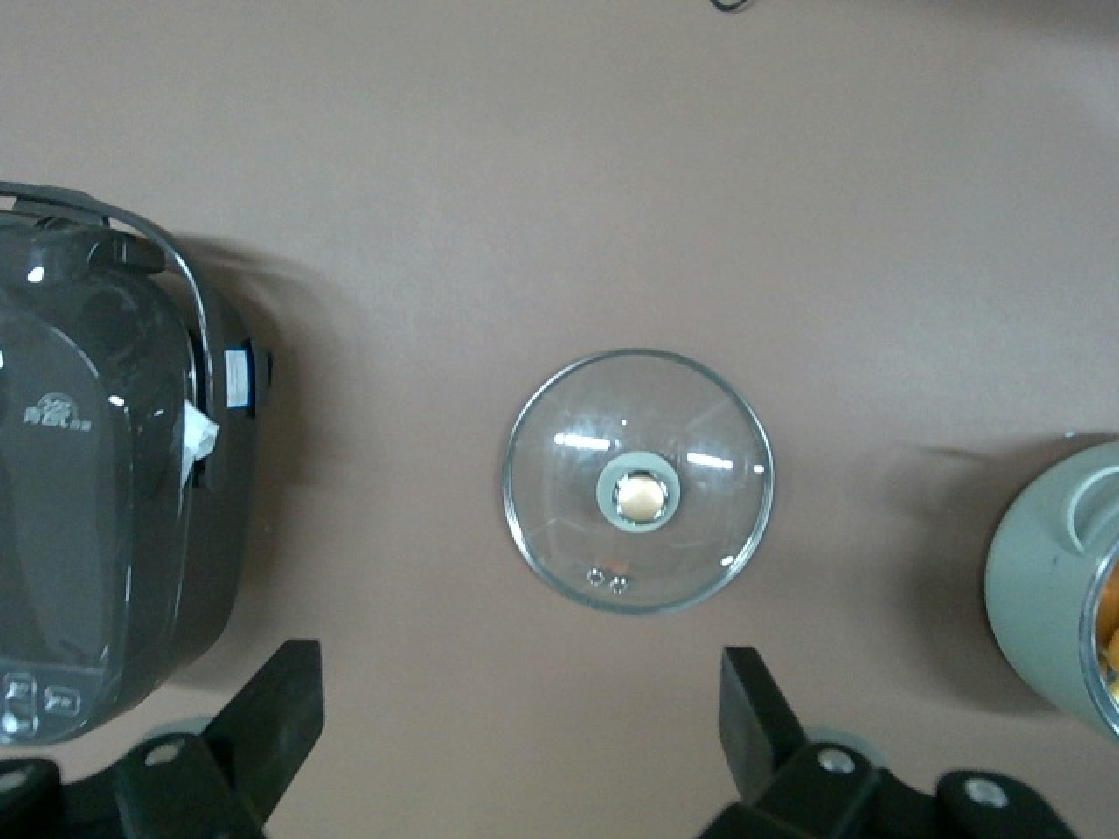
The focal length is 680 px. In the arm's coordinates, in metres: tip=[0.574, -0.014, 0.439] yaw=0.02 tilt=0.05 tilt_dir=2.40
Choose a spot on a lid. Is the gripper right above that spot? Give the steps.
Lid: at (639, 462)
Where the gripper would land: (573, 470)
Gap right in the picture ≈ 0.056 m
Gap up in the picture ≈ 0.010 m
Picture right, in the arm's axes = (cos(yaw), sin(yaw)) = (cos(0.02), sin(0.02)) = (1.000, 0.020)
Picture up, in the arm's axes = (-sin(yaw), cos(yaw)) = (-0.020, 1.000)
Move = gap right × picture right + gap up × picture up = 0.056 × (1.000, 0.020) + 0.010 × (-0.020, 1.000) = (0.056, 0.011) m
Target = tip + move = (0.574, -0.014) + (0.056, 0.011) = (0.630, -0.003) m
Length of the move = √(0.056² + 0.011²) = 0.057 m
Lined up (within 0.02 m)? 0.057 ≥ 0.02, so no
